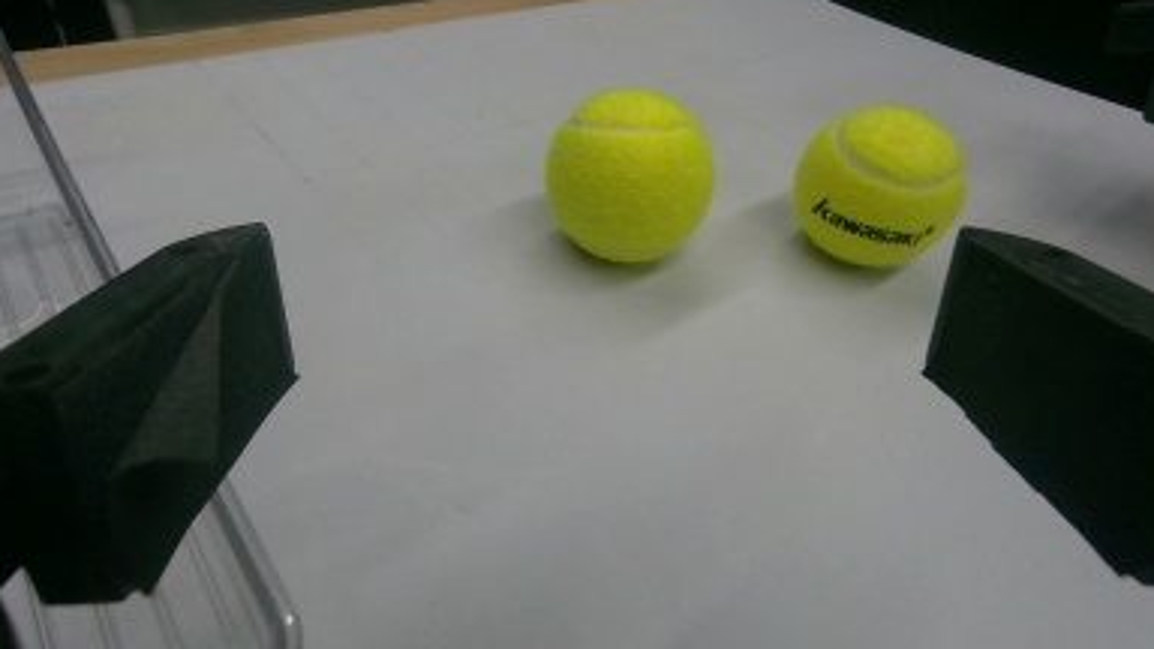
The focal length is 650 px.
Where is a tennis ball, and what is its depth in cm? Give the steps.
Pixel: (629, 154)
Opposite edges: (631, 88), (631, 262)
Span in pixels = 262 - 88 = 174 px
True span ≈ 6.4 cm
Depth = focal length · true span / span in pixels = 650 · 6.4 / 174 = 23.9 cm
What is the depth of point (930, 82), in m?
0.49
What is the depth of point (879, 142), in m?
0.24
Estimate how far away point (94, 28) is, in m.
1.26
